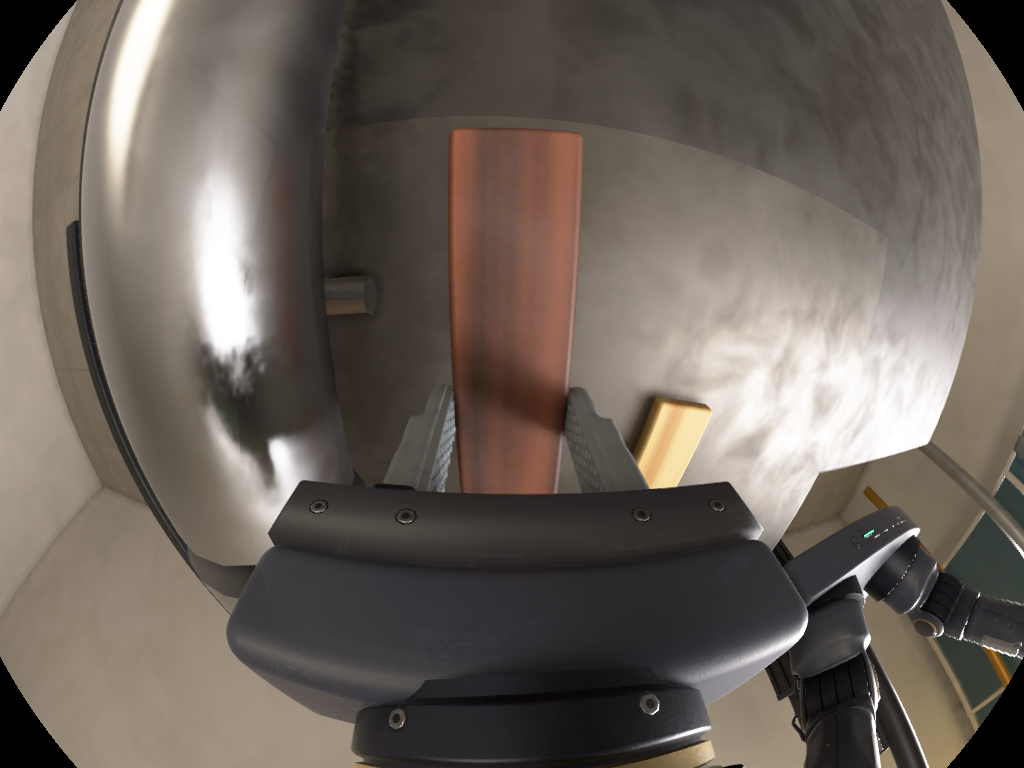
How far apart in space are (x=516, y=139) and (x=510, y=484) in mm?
151

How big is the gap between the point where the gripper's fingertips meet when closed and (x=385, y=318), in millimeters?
105

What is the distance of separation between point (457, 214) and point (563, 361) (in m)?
0.071

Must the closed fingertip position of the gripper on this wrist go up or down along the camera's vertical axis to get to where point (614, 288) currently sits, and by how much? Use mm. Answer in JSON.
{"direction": "up", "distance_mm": 69}

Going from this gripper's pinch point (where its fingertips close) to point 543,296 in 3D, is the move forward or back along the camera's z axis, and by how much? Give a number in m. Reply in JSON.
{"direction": "back", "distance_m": 0.034}

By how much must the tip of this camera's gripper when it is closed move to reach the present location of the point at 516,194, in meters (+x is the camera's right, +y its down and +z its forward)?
(0.003, -0.078, -0.050)

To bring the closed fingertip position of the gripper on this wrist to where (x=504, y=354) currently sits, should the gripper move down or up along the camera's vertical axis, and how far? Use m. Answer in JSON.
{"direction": "up", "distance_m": 0.022}

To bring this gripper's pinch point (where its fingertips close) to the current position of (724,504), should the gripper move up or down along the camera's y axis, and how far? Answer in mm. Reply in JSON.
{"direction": "down", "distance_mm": 19}

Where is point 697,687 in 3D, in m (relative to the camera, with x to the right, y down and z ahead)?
(0.032, 0.052, 0.038)

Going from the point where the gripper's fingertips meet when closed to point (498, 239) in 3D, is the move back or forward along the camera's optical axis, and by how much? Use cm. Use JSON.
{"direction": "back", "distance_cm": 4.3}

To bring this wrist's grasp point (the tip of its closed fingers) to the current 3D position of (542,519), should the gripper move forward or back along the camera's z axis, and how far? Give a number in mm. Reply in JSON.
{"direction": "back", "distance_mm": 95}

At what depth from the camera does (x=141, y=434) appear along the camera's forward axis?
0.070 m

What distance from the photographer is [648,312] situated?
0.214 m

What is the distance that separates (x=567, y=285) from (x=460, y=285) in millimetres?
41

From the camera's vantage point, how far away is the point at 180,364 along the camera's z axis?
7.0cm

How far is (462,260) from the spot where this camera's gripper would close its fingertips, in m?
0.071

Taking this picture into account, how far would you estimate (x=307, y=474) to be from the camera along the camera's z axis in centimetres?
11.8

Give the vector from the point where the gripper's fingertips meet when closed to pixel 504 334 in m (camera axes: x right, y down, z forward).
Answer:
(-0.002, -0.029, -0.028)

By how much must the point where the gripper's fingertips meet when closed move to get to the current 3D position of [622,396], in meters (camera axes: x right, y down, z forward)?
(0.079, -0.001, 0.076)

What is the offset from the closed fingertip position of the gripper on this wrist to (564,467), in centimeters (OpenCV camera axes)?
(4.2, 5.5, 10.0)
